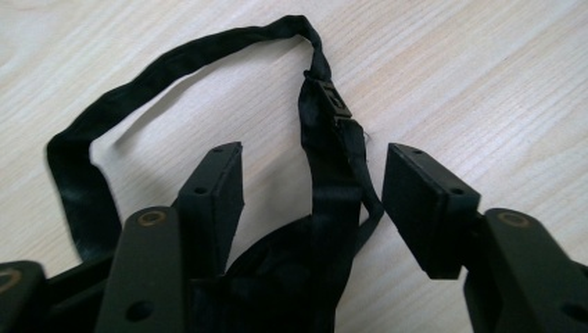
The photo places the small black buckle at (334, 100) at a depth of 11.1 cm.
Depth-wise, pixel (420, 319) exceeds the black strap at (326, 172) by 3.5 cm.
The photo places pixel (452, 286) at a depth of 12.3 cm.
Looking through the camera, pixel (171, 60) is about 11.9 cm away.
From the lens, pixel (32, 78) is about 12.4 cm away.
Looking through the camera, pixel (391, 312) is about 12.3 cm away.
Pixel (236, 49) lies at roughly 12.4 cm from the camera.
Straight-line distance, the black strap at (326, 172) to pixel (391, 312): 7.4 cm.
